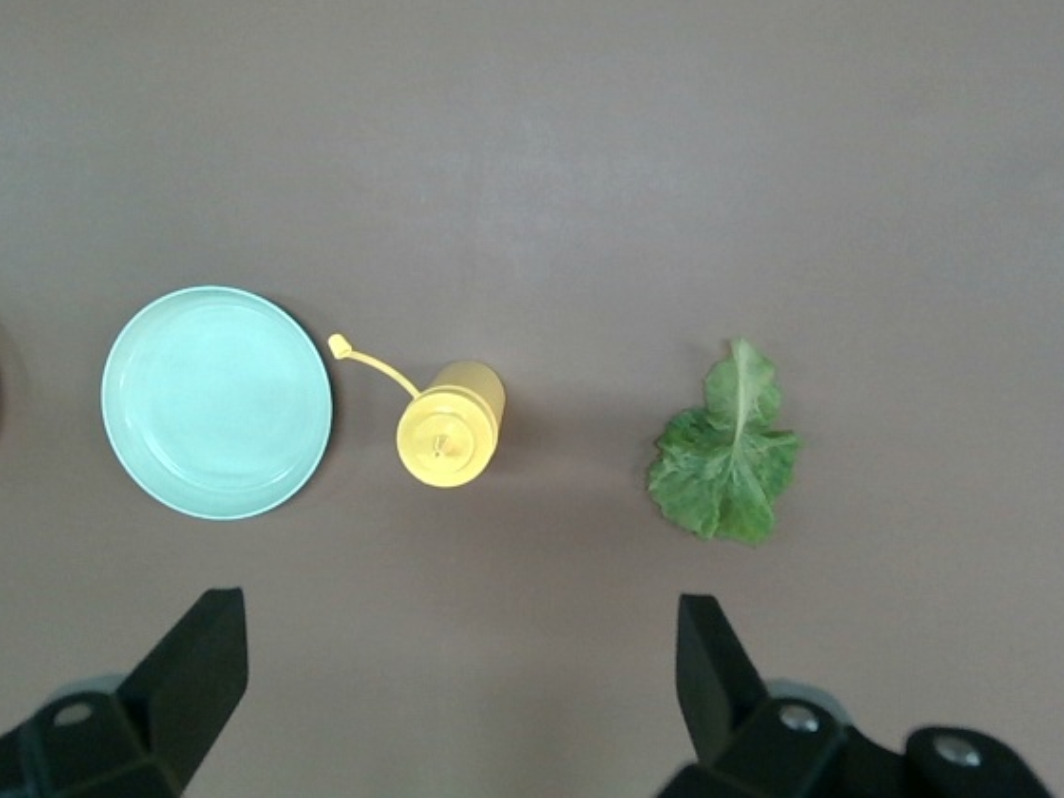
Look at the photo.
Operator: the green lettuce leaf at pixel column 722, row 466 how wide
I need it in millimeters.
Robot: 105
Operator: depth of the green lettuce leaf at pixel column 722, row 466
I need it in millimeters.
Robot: 603
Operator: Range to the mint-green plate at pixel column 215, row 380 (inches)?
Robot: 24.8
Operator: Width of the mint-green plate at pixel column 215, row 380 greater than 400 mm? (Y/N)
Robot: N
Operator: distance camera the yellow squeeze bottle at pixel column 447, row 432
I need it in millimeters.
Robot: 454
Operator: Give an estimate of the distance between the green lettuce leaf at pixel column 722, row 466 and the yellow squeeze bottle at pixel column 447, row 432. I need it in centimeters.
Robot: 26.3
